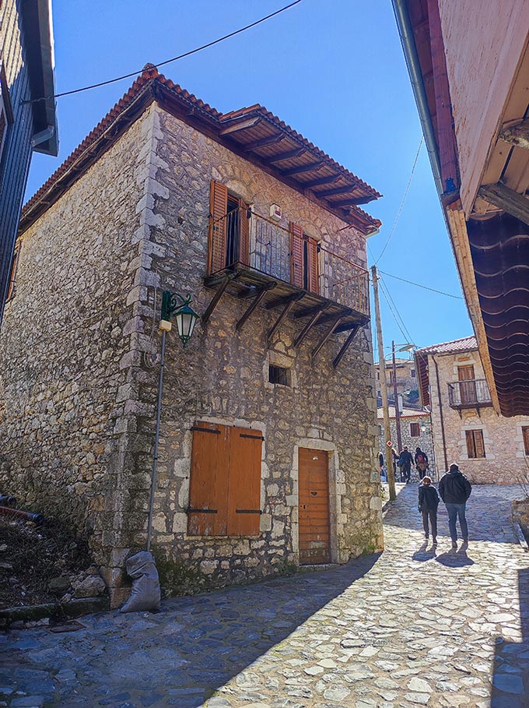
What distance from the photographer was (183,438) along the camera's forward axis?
22.1 feet

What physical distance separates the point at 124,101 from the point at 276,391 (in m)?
5.36

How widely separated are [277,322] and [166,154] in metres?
3.15

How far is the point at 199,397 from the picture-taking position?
280 inches

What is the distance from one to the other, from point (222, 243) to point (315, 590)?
538cm

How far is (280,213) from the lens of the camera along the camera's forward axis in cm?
937

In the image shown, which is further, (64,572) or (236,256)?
(236,256)

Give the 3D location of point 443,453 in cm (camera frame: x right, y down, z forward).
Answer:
(796, 442, 2188)

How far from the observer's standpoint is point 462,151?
309 cm

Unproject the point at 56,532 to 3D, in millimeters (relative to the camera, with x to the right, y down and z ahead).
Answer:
(-2830, 2422, 6703)

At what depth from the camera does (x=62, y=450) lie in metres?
7.49

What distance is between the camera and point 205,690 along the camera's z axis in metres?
3.54

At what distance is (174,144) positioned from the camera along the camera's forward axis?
788 cm

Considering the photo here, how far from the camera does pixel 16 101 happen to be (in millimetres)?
6309

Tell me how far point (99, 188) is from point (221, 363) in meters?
4.03

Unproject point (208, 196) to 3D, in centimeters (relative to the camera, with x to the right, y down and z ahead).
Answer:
(-93, -260, 814)

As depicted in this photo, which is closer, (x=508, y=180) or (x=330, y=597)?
(x=508, y=180)

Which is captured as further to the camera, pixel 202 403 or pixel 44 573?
pixel 202 403

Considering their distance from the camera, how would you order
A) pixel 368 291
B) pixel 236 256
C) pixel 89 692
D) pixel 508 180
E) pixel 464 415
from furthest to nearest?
1. pixel 464 415
2. pixel 368 291
3. pixel 236 256
4. pixel 89 692
5. pixel 508 180

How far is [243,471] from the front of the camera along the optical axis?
7.33m

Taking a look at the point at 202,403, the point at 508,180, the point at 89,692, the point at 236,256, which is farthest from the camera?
the point at 236,256

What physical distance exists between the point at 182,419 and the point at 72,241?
14.7 ft

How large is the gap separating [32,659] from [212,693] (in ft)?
5.44
